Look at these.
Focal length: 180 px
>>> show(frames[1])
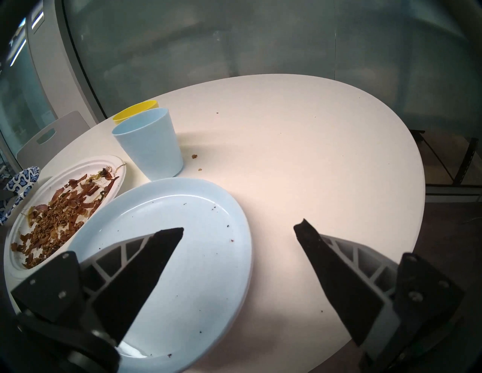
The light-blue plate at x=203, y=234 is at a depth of 17.1cm.
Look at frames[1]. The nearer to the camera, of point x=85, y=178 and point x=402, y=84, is point x=85, y=178.
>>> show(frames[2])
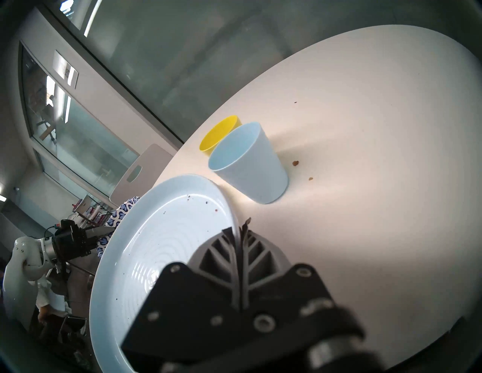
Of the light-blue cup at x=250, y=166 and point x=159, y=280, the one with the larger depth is the light-blue cup at x=250, y=166.
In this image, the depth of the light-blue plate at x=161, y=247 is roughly 20.5cm.
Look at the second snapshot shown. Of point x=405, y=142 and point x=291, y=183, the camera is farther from point x=291, y=183.
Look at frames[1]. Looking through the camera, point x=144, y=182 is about 26.3cm away.
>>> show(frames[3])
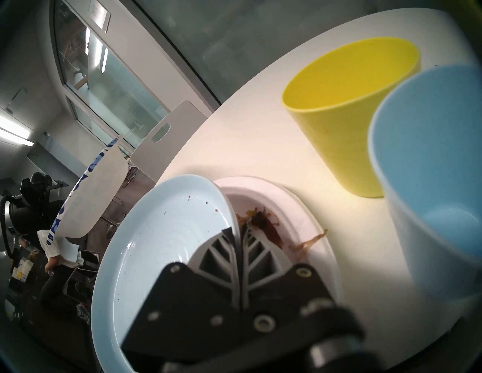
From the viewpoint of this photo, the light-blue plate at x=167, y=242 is 19.9cm away.
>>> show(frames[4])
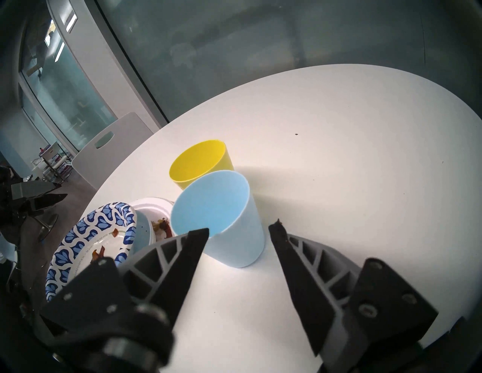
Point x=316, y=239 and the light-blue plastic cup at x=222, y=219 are 10.5cm apart.
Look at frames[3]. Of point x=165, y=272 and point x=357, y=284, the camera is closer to point x=165, y=272.
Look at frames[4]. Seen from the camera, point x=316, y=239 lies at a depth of 18.3cm.
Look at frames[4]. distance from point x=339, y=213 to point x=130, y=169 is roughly 52.4cm
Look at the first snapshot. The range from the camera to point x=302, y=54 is 66.2cm.
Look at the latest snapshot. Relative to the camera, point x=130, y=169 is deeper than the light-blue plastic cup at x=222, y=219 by 29.0cm.
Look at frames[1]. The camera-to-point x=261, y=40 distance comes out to 66.8cm.
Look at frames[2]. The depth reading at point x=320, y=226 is 17.0cm.
